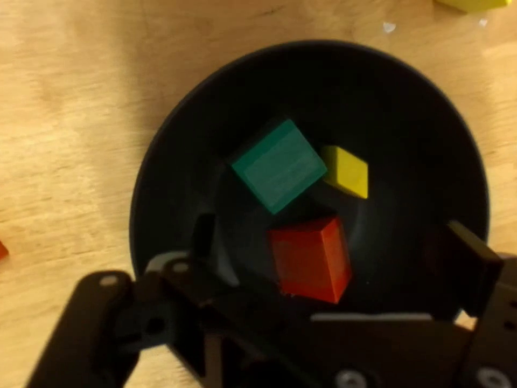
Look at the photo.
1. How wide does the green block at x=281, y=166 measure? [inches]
About 1.6 in.
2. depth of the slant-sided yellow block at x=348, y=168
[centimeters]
Estimated at 22.0 cm.
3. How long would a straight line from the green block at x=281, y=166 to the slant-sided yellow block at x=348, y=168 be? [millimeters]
It's about 40 mm.
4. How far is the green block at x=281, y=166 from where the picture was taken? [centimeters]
It's roughly 20.8 cm from the lens.
